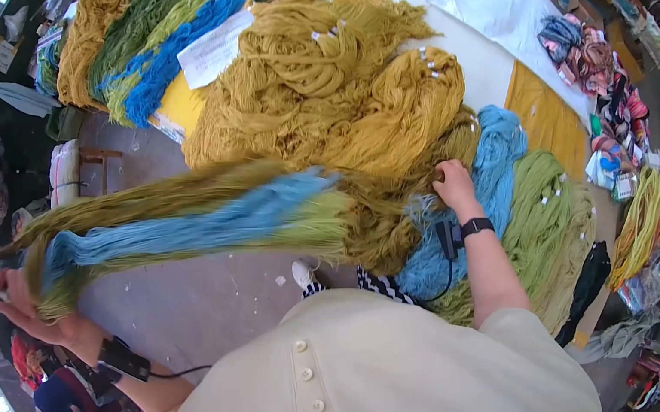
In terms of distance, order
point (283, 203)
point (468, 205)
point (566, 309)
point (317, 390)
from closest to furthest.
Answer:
point (317, 390) < point (283, 203) < point (468, 205) < point (566, 309)

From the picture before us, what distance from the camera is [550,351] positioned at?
14.3 centimetres

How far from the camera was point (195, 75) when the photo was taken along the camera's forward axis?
630 mm

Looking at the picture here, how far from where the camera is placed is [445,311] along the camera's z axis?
0.564 metres

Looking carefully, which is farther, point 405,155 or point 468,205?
point 405,155

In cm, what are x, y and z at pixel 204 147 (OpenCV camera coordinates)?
(-30.1, -13.9, 57.5)

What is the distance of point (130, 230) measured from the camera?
216 millimetres

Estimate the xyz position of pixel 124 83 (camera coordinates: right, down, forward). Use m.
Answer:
(-0.666, -0.387, 0.588)

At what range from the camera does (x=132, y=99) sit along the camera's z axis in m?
0.590

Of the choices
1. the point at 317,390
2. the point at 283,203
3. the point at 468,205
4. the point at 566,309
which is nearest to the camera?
the point at 317,390

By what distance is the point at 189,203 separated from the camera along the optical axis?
0.320 meters

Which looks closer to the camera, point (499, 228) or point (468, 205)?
point (468, 205)

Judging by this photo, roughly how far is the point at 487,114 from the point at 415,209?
318 millimetres

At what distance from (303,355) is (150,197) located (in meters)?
0.267

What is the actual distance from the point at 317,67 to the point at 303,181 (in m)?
0.265

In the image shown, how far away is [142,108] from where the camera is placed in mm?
608

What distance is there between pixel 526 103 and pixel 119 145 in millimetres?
2068

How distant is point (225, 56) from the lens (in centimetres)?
63.7

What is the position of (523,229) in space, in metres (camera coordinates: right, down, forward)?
(0.453, 0.058, 0.501)

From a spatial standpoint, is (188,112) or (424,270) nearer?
(424,270)

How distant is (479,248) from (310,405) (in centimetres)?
35.2

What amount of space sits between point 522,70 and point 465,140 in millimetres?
400

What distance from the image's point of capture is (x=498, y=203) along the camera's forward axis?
538 mm
